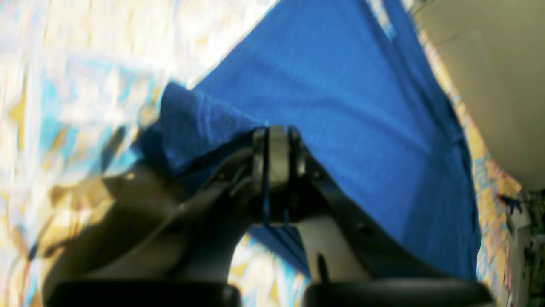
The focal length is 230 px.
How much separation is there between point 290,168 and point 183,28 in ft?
0.661

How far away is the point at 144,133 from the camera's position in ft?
0.609

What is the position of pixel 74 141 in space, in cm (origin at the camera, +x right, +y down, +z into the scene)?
(-14.1, -1.0, 16.0)

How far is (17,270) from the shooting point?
134 mm

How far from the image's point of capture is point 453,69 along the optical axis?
2.045 ft

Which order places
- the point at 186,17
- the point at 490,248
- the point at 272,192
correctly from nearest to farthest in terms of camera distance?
the point at 272,192
the point at 186,17
the point at 490,248

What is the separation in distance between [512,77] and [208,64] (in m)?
0.748

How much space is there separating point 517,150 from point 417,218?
0.581 meters

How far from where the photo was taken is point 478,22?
0.527 metres

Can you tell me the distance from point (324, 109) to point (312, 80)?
0.139 ft

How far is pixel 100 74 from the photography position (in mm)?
176

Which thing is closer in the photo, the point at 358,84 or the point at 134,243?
the point at 134,243

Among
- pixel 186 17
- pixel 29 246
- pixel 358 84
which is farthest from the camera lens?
pixel 358 84

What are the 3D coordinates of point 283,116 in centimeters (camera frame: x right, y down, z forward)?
(0.8, -4.6, 27.3)

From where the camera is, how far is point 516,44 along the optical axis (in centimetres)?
52.2

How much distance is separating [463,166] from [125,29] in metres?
0.736

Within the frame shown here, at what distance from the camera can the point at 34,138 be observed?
149 millimetres

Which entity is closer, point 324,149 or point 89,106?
point 89,106

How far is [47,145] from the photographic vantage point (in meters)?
0.152

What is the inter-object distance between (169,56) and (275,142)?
0.165m

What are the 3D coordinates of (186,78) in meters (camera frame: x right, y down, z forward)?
(-0.083, -0.071, 0.214)

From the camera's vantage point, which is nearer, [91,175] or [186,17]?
[91,175]

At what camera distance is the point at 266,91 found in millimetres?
265
